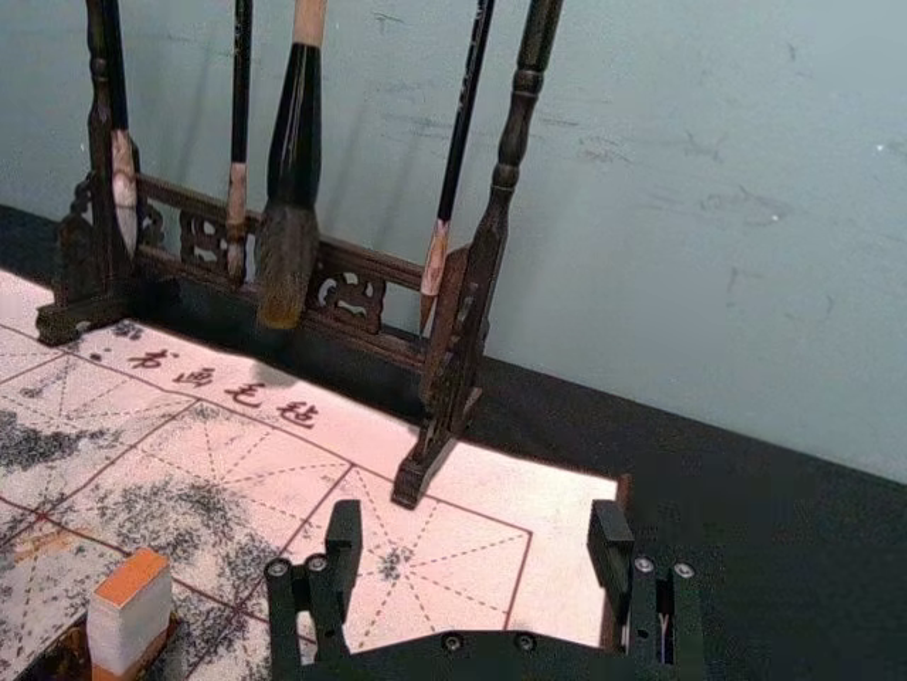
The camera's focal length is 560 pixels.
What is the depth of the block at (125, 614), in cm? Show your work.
Real size ≈ 2.6 cm
Endpoints: (87, 614), (170, 614)
Apparent size = 170 - 87 = 83 px
Depth = focal length · real size / apparent size = 560 · 2.6 / 83 = 17.5 cm
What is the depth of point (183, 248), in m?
0.34
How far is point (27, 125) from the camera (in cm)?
49.0
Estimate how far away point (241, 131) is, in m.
0.28
